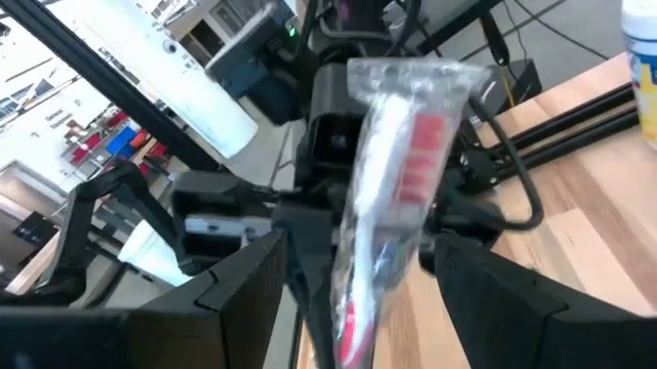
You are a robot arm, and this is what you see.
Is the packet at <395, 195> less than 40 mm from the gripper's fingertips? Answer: Yes
